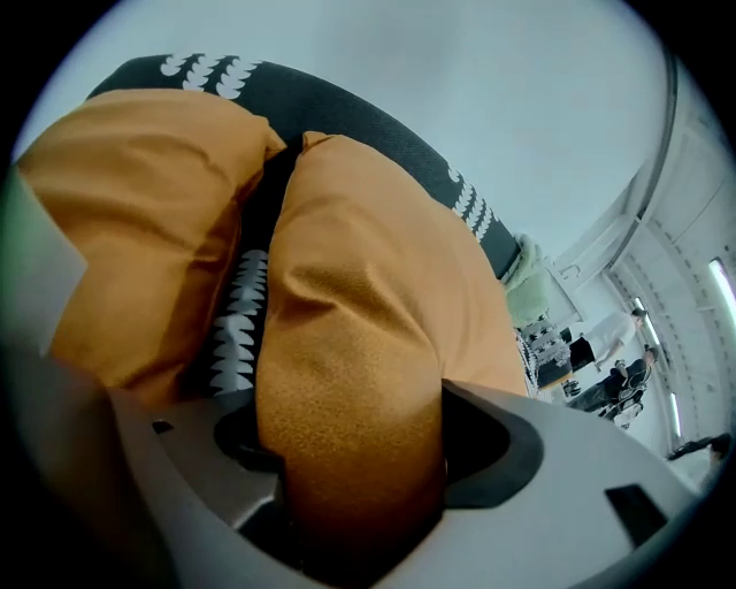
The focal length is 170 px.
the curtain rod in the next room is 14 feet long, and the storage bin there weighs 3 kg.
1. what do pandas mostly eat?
pandas mostly eat bamboo.
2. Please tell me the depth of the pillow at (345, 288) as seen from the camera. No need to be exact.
roughly 9 centimeters
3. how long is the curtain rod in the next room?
the curtain rod is 14 feet long.
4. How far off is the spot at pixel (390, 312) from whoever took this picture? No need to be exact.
roughly 9 centimeters
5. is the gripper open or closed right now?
the gripper is open.
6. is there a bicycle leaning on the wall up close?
no, there isn't
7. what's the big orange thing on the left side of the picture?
it's a shiny orange pillow.
